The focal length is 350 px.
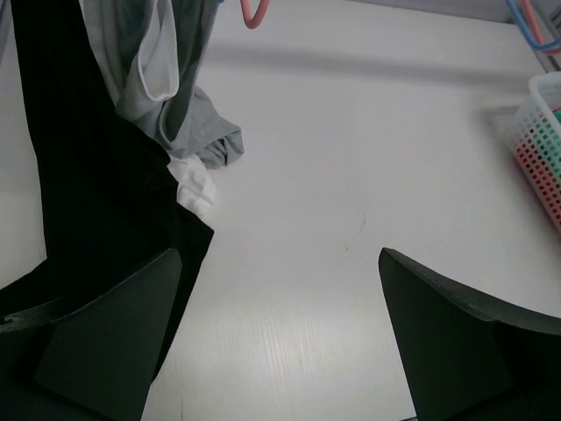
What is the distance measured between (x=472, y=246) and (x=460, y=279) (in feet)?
0.20

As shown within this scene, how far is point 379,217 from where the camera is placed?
478 millimetres

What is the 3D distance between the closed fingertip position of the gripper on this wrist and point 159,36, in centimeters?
20.2

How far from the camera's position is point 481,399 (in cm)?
7.5

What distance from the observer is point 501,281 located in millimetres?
485

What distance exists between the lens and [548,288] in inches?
19.68

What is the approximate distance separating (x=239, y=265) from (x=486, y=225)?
0.38 metres

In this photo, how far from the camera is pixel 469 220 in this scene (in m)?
0.52

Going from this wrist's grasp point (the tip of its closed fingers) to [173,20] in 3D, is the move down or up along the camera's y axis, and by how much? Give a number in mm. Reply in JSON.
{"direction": "up", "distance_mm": 157}

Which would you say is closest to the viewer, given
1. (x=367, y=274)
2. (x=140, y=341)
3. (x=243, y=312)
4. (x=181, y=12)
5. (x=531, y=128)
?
(x=140, y=341)

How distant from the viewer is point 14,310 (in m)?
0.31

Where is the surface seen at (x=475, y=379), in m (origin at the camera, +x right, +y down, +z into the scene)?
(0.044, 0.037, 0.077)

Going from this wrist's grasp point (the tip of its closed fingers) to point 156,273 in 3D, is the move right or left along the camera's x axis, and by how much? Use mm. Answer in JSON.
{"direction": "left", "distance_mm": 44}

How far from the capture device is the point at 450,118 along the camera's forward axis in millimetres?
596

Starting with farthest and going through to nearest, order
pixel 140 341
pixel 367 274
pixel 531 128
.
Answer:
pixel 531 128
pixel 367 274
pixel 140 341

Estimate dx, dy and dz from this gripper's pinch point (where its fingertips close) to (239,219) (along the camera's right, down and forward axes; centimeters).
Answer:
(-5.1, -1.2, 27.8)

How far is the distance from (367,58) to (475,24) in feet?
1.10

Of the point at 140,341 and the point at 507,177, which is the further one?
the point at 507,177

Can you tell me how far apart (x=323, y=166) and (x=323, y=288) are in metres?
0.17

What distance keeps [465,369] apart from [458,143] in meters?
0.58

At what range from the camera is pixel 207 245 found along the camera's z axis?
40.0cm

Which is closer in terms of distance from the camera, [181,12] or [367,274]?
[181,12]

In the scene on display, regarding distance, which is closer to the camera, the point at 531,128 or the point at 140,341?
the point at 140,341

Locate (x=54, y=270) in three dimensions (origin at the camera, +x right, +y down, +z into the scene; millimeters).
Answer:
(-218, 52, 326)

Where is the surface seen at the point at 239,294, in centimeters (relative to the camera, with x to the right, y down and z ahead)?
(-4.9, 8.9, 39.2)

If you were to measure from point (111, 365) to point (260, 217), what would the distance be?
13.61 inches

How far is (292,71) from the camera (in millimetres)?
549
